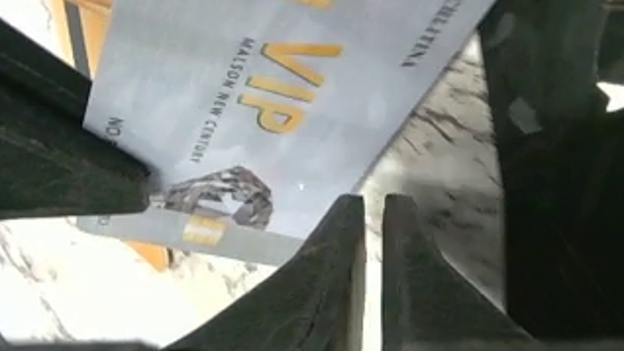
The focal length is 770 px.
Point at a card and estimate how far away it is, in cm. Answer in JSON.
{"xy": [281, 36], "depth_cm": 12.7}
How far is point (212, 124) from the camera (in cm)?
14.4
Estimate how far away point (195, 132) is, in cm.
14.6
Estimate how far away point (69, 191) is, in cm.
14.6
